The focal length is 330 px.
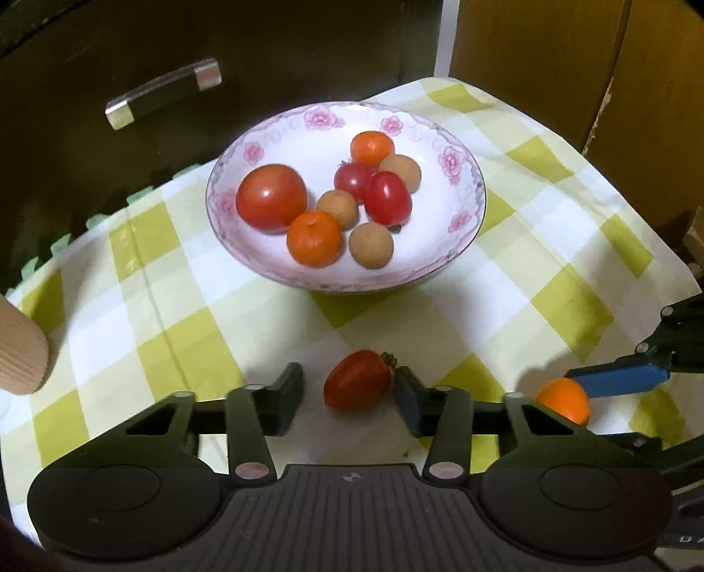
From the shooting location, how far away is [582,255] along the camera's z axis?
0.209m

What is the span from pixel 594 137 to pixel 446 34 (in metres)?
0.476

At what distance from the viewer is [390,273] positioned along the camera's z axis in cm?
18.3

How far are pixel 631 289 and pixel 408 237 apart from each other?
193 mm

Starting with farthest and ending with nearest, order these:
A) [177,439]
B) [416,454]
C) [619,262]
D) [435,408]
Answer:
[619,262], [416,454], [435,408], [177,439]

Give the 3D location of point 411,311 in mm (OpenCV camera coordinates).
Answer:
(35, 8, 189)

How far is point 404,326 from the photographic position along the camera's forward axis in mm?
184

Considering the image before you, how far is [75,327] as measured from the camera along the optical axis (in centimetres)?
17.2

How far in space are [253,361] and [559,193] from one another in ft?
0.881

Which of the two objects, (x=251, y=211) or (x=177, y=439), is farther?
(x=251, y=211)

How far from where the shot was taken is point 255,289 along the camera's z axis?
194 millimetres

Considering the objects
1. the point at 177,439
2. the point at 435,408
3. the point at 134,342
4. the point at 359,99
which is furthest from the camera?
the point at 359,99

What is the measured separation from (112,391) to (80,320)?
6.6cm

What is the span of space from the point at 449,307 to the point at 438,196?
81 millimetres

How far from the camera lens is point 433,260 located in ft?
0.569

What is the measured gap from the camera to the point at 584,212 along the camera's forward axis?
0.220 m

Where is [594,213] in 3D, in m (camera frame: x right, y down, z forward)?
(0.212, -0.074, 0.222)

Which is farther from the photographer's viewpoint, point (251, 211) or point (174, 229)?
point (174, 229)

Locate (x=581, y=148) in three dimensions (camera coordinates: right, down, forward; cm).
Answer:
(50.8, -33.1, 53.7)

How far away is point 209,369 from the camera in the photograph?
6.59 inches

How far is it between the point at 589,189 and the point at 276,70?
308 mm

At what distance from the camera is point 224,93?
0.215m

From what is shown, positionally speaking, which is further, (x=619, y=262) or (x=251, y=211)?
(x=619, y=262)
